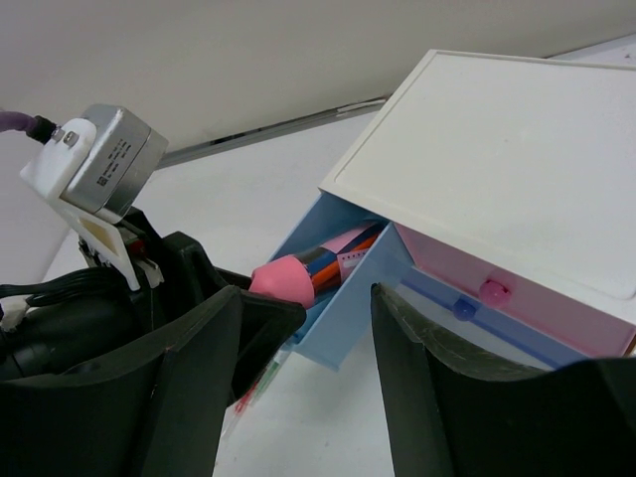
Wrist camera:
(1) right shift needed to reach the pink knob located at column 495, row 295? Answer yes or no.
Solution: yes
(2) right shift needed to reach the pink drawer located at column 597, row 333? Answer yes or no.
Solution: yes
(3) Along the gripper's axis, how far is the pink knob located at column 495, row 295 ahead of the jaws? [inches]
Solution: around 2.2 inches
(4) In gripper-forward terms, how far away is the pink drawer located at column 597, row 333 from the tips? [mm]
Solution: around 21 millimetres
